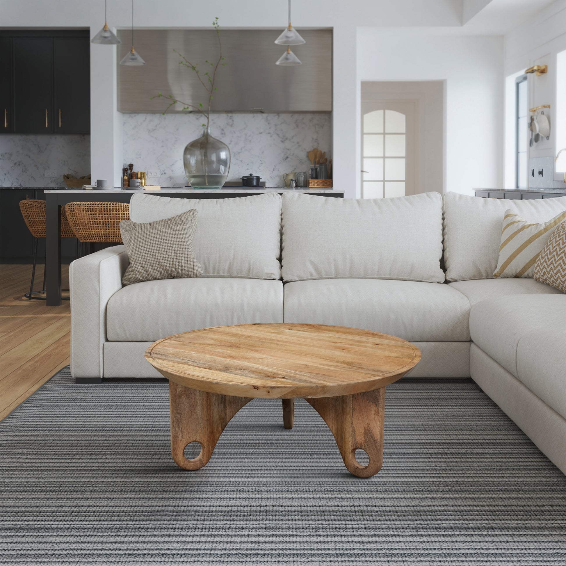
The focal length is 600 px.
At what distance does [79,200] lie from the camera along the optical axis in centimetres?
482

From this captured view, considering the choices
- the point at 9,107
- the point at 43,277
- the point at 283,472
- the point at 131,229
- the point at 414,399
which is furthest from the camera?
the point at 9,107

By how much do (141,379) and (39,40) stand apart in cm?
559

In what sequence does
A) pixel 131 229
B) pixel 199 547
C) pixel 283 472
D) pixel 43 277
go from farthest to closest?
pixel 43 277
pixel 131 229
pixel 283 472
pixel 199 547

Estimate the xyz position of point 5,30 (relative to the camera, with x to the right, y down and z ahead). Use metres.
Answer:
(-3.18, -2.89, 6.89)

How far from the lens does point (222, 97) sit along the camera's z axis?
6770 mm

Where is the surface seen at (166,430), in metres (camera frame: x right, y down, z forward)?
(-0.43, 0.55, 2.23)

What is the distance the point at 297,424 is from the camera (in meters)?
2.29

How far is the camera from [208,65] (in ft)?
21.9

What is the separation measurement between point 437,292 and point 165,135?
5.13 m

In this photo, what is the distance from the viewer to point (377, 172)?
834cm

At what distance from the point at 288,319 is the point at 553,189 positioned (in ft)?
8.69

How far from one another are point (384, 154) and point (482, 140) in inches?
56.7

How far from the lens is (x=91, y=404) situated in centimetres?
253

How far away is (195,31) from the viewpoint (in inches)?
260

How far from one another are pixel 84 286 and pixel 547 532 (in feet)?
6.76

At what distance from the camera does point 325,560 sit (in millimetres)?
1434

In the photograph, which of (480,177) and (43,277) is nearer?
(43,277)

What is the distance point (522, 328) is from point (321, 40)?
5306 millimetres

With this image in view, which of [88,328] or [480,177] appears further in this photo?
[480,177]

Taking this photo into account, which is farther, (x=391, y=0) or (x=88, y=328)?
(x=391, y=0)

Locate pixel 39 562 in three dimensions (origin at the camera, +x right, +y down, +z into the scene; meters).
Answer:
(-0.57, 0.66, 1.42)

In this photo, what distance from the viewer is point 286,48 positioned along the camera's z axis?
261 inches
